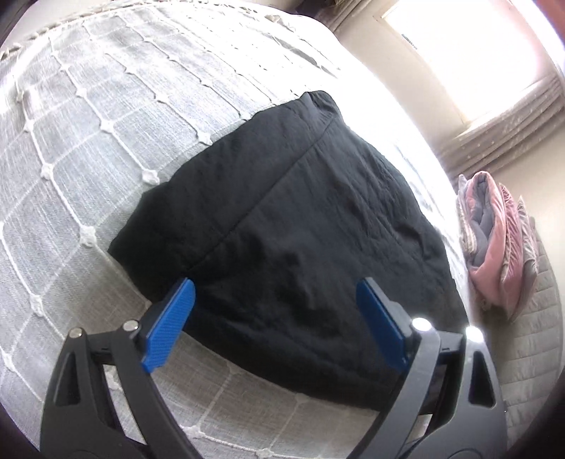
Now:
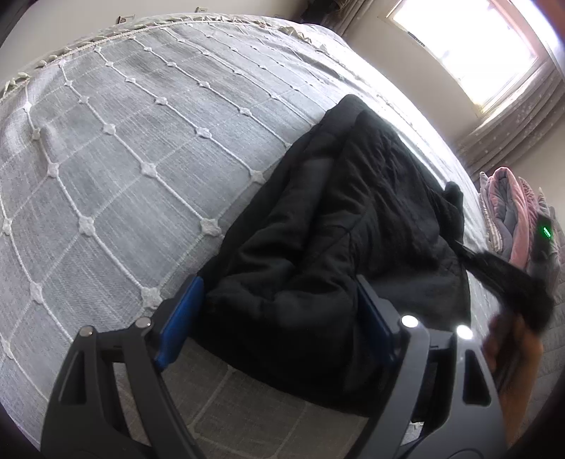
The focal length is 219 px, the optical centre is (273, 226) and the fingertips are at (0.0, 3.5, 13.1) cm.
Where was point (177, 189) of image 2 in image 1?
[127, 143]
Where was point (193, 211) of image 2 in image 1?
[137, 162]
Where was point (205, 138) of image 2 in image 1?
[162, 103]
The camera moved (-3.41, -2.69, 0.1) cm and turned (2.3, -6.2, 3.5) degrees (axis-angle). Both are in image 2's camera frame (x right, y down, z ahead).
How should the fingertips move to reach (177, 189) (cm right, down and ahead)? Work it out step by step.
Match in image 1: (127, 143)
Lens distortion: too large to triangulate
Depth by eye ≈ 15.6 cm
Right of the camera ≈ -7.4 cm
Down from the camera ≈ -2.8 cm
From the fingertips = (right, down, depth) - fingertips = (-7.4, -2.8, 15.6) - (0.0, 3.5, 13.1) = (-7.4, -6.3, 2.5) cm
Between the fingers? no
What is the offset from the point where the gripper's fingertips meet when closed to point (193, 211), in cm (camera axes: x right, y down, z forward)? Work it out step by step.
Match in image 1: (137, 162)
Lens distortion: too large to triangulate
Depth by eye ≈ 15.5 cm
Right of the camera ≈ -5.9 cm
Down from the camera ≈ -1.1 cm
From the fingertips = (right, down, depth) - fingertips = (-5.9, -1.1, 15.5) - (0.0, 3.5, 13.1) = (-5.9, -4.6, 2.4) cm
Between the fingers? no
